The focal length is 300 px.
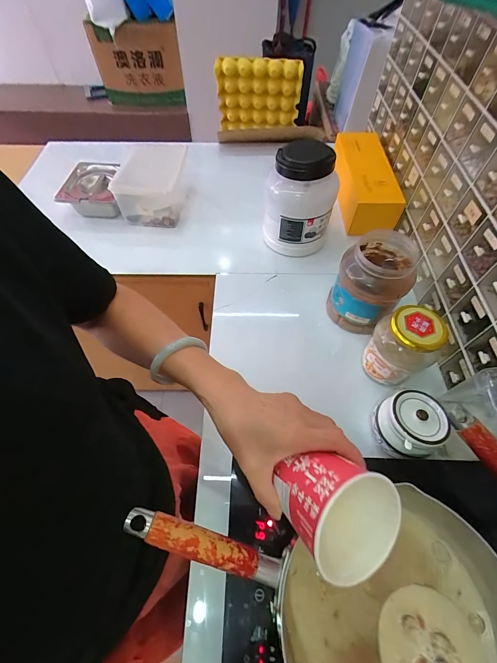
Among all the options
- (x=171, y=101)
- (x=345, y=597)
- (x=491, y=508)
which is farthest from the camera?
(x=171, y=101)

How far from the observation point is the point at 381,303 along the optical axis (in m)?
0.528

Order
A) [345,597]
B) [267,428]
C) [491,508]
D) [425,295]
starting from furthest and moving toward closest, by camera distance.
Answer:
[425,295], [491,508], [345,597], [267,428]

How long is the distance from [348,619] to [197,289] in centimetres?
63.6

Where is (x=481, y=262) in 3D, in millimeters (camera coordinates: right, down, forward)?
(374, -111, 475)

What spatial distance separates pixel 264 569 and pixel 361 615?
0.130m

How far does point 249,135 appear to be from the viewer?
3.281 feet

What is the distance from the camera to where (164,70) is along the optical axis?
1.554 meters

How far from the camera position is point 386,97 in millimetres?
806

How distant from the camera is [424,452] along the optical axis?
44.2 centimetres

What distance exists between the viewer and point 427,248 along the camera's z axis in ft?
2.023

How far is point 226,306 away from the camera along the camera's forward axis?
0.795 meters

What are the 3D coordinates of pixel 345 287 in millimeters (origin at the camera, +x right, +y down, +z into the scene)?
(183, -82, 557)

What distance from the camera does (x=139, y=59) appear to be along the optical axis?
1.511 m

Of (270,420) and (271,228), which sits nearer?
(270,420)

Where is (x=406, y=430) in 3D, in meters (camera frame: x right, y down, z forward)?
(0.233, 0.146, 0.436)

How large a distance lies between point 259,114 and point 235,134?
20.3 cm

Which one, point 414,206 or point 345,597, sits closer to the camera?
point 345,597

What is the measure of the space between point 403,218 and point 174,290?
587 mm

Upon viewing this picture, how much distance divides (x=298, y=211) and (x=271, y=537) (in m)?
0.575

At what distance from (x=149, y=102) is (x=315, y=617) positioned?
2218mm

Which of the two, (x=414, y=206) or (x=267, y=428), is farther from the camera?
(x=414, y=206)

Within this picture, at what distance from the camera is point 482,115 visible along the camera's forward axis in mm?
470
